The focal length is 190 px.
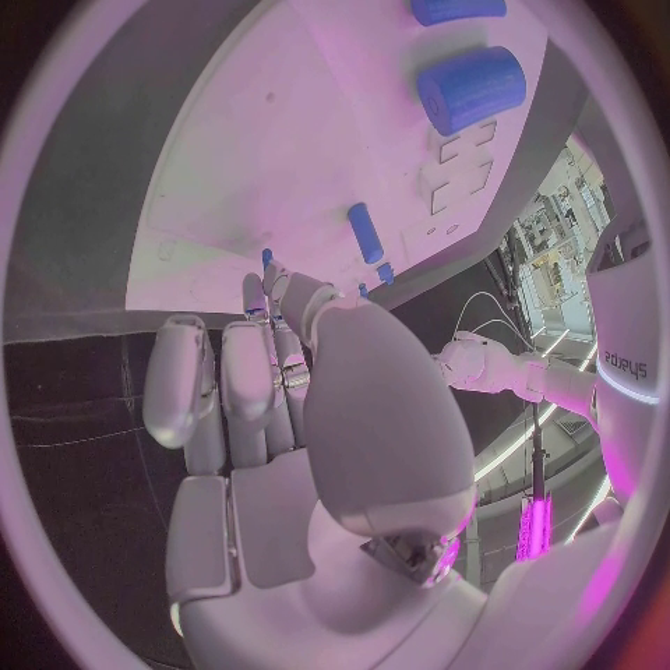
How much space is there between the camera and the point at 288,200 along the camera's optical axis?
0.121m

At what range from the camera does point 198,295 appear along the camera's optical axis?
0.578 feet

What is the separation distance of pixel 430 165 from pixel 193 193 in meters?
0.177

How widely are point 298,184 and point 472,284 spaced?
80.5 centimetres

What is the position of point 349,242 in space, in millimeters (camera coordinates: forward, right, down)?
(201, 23, -83)

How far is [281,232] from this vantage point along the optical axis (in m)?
0.148

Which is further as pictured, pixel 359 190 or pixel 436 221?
pixel 436 221

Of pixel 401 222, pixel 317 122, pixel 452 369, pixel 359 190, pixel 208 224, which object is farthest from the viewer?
pixel 452 369

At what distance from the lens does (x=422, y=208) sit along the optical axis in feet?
0.591

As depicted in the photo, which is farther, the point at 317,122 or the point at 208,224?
the point at 208,224

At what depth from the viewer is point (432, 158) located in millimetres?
116

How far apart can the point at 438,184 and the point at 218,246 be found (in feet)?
0.617

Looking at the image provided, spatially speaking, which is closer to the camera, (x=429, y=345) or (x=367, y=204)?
(x=367, y=204)

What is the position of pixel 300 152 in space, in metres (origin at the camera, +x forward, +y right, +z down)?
(0.092, -0.016, -0.086)

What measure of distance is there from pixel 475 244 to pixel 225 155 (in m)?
0.536

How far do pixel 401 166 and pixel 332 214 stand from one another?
66 mm

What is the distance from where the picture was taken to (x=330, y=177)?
0.116 m

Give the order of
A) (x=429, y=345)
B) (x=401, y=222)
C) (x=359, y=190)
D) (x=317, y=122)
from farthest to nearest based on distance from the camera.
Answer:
1. (x=429, y=345)
2. (x=401, y=222)
3. (x=359, y=190)
4. (x=317, y=122)

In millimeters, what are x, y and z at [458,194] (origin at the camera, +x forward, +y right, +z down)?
(141, 128, -110)

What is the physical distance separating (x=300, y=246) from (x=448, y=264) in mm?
472

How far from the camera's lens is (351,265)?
0.256m

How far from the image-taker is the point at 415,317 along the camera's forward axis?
0.739m

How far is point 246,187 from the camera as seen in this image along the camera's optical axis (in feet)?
0.321
